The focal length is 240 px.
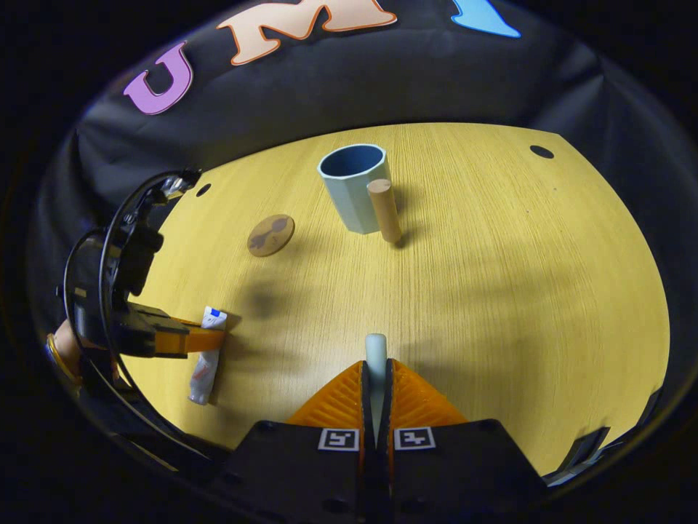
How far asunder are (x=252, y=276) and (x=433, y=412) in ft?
0.996

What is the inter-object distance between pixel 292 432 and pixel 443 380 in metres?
0.166

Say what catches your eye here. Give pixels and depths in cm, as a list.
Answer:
- toothbrush (376, 348): 13.7 cm

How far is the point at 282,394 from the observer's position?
212 mm

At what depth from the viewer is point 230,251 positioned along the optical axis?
1.200ft

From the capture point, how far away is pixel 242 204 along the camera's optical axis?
1.430 ft

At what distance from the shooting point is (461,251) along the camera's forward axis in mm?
244

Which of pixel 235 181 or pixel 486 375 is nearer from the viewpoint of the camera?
pixel 486 375

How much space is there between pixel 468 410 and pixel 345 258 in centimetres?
23.6

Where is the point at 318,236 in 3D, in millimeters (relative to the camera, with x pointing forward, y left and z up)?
(323, 43, 41)

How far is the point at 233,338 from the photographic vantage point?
270 mm

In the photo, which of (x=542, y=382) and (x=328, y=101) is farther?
(x=328, y=101)

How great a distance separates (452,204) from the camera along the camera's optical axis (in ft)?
0.940

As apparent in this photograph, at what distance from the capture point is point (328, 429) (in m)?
0.065

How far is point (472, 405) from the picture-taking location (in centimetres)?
15.3

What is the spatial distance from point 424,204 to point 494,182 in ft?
0.417

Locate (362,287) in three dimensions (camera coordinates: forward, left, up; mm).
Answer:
(258, -15, -33)
